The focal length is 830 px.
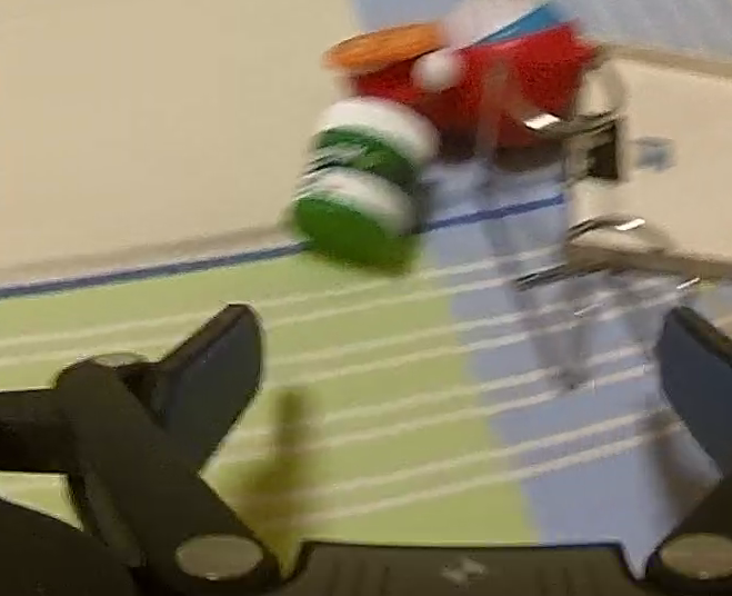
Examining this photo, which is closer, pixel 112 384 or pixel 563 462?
pixel 112 384

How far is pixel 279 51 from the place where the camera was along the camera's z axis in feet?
0.863

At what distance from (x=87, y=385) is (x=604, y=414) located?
130mm

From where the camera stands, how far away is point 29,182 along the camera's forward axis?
0.759 feet

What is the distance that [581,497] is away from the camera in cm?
18.1

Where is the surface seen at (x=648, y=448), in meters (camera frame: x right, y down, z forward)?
(0.065, 0.037, 0.187)

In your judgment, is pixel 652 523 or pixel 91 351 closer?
pixel 652 523

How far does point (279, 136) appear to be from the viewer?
0.243 meters

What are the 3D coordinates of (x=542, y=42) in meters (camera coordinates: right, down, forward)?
(0.046, -0.066, 0.207)

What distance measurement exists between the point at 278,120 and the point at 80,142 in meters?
0.062

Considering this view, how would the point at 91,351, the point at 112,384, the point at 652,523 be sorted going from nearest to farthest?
the point at 112,384
the point at 652,523
the point at 91,351

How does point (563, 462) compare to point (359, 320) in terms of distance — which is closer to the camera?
point (563, 462)

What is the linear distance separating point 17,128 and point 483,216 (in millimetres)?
147

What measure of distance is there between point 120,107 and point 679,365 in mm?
187

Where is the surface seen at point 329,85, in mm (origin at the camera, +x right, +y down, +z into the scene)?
(-12, -66, 255)

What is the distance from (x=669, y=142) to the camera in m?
0.240

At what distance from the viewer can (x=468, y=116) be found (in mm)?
216

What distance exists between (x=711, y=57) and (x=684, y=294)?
0.310ft

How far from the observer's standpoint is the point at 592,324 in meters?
0.206

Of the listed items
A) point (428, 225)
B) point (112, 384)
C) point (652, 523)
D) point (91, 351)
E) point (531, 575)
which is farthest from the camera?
point (428, 225)

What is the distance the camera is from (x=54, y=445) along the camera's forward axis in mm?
97

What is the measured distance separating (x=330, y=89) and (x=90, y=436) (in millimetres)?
184

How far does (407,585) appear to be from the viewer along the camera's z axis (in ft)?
0.213
